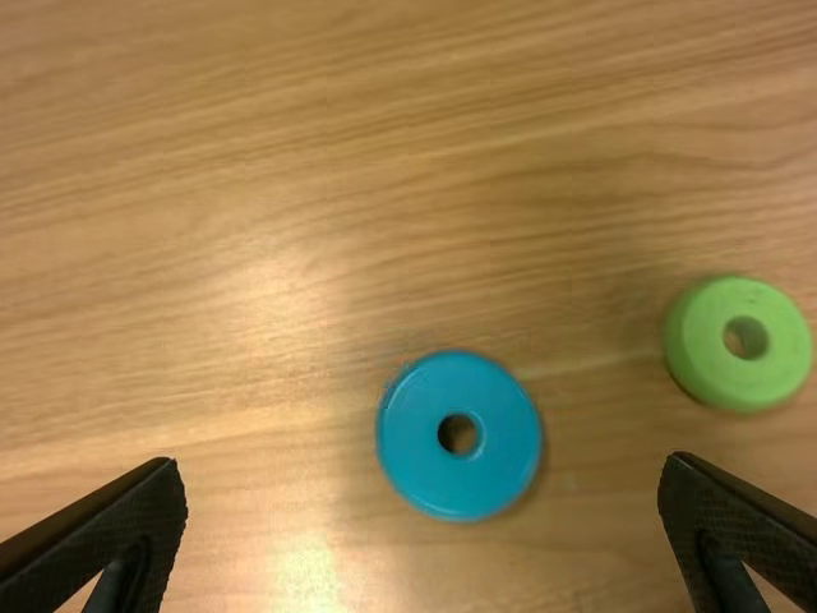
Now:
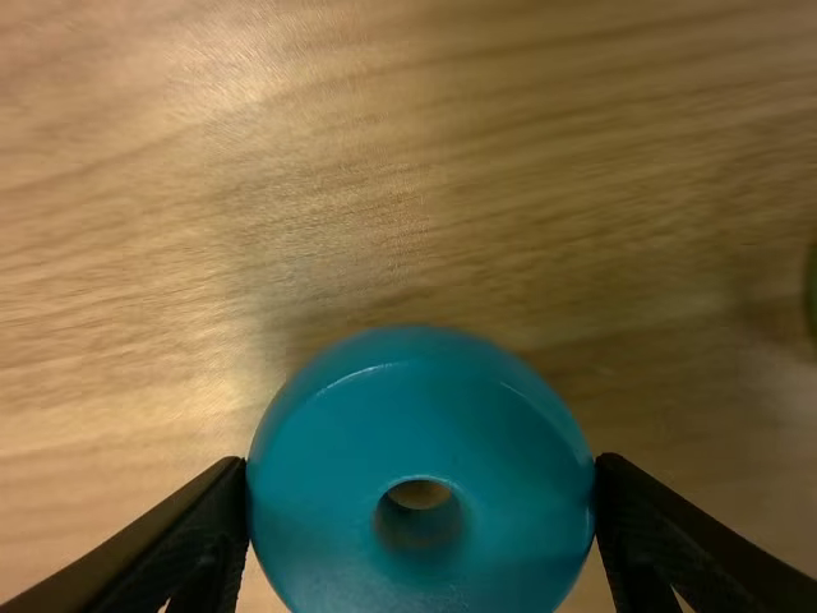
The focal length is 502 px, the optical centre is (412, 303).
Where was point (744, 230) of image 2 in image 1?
[622, 321]
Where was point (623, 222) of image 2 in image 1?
[561, 317]
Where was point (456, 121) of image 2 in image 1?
[478, 270]
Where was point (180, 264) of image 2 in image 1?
[343, 332]
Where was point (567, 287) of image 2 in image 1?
[536, 348]
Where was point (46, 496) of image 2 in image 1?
[247, 460]
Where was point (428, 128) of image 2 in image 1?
[466, 273]
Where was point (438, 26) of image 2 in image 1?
[470, 232]
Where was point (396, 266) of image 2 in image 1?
[450, 335]
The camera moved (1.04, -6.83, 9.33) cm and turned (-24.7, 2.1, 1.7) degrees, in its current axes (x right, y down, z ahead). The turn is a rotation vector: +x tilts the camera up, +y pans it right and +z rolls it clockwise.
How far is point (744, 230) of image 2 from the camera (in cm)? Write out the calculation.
In image 1: (622, 321)
Lens distortion: small
With the camera's turn undone = (622, 321) rotated by (24.7, -2.1, -1.7) degrees = (614, 88)
Disparity in y = 88 - 230 = -142 px
Pixels from centre = 88 - 303 = -215 px
Depth = (focal length * move down - pixels from centre * move ahead) / disparity = (502 * (-6.83) - (-215) * 9.33) / (-142) = (-3428.66 - (-2005.95)) / (-142) = -1422.71 / (-142) = 10.0 cm
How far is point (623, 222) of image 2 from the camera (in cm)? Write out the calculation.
In image 1: (561, 317)
Lens distortion: small
With the camera's turn undone = (561, 317) rotated by (24.7, -2.1, -1.7) degrees = (550, 85)
Disparity in y = 85 - 222 = -137 px
Pixels from centre = 85 - 303 = -218 px
Depth = (focal length * move down - pixels from centre * move ahead) / disparity = (502 * (-6.83) - (-218) * 9.33) / (-137) = (-3428.66 - (-2033.94)) / (-137) = -1394.72 / (-137) = 10.2 cm
